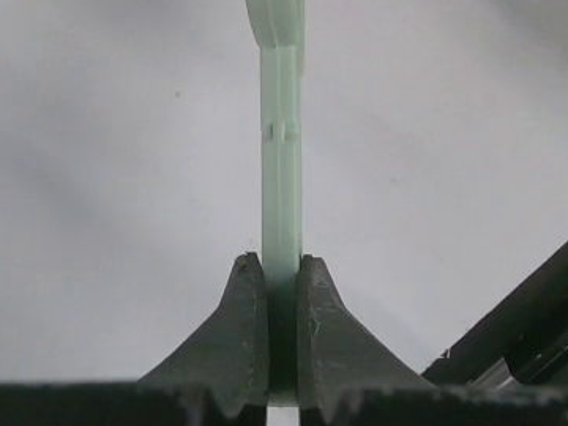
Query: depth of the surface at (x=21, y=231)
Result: 36.0cm
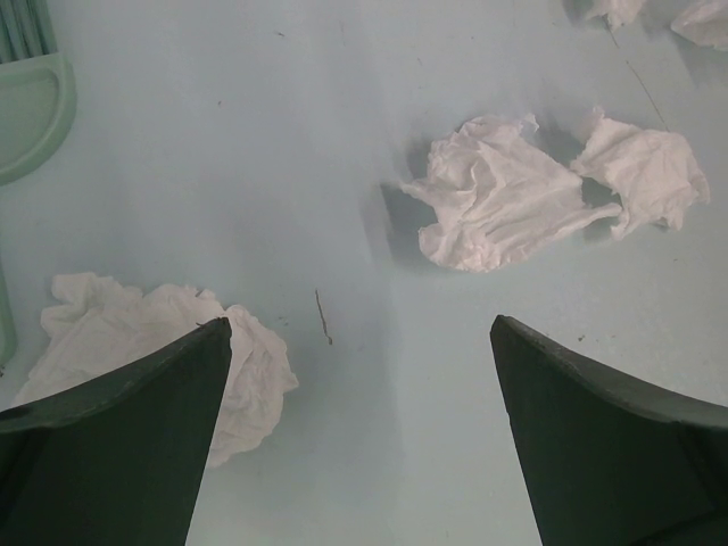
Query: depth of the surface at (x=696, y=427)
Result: 6.1cm
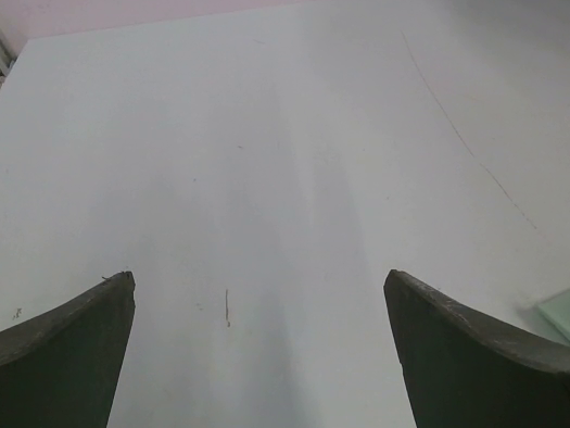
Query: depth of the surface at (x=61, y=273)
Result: 28.2cm
